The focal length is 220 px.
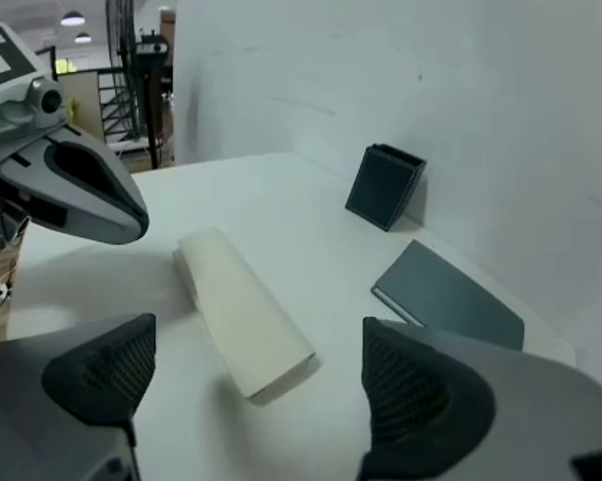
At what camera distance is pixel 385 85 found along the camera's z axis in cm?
37.6

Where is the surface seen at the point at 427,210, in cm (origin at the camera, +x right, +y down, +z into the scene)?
(25.0, -5.2, 41.6)

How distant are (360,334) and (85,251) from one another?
1.082 feet

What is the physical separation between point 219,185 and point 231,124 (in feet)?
1.91

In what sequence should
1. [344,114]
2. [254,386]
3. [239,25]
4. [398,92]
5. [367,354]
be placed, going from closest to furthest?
[367,354] → [254,386] → [398,92] → [344,114] → [239,25]

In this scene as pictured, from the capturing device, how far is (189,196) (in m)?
0.32

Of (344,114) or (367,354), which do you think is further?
(344,114)

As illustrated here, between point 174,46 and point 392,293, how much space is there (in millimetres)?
1841

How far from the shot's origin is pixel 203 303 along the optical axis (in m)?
0.18

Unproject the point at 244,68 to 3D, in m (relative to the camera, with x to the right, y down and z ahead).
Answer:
(-0.184, -0.623, 0.627)

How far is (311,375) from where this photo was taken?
0.18 metres

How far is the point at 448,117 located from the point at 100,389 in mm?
502

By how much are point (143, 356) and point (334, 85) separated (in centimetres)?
57.5

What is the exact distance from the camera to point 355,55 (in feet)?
1.26

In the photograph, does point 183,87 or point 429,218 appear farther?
point 183,87

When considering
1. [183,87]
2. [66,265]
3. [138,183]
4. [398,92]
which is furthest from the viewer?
[183,87]

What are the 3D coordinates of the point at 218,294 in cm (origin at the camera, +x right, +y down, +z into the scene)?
(-7.3, 5.0, 18.7)

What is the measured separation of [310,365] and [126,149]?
292.6 cm

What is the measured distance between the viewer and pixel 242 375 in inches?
5.76

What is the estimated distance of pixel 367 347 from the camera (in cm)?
8.7

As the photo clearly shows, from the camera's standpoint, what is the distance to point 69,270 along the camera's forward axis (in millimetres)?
165

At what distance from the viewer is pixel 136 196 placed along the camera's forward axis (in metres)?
0.13

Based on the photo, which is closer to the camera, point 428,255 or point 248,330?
point 248,330
